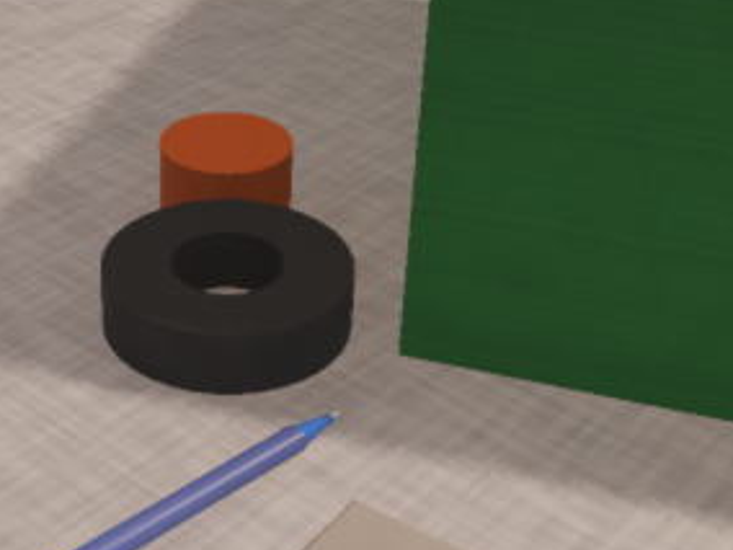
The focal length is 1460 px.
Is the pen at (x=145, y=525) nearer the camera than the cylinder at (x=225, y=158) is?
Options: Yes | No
Yes
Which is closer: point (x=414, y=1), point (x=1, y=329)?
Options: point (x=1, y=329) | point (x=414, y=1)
point (x=1, y=329)
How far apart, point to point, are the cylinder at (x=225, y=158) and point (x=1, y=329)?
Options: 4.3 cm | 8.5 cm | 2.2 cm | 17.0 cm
8.5 cm
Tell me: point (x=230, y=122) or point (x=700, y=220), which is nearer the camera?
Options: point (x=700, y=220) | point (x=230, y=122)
point (x=700, y=220)
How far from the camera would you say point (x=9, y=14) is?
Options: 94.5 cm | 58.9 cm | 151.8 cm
58.9 cm
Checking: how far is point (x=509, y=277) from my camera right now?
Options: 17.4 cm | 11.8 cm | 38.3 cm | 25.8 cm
38.3 cm
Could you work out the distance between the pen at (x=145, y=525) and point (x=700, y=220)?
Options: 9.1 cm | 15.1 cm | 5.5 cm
15.1 cm
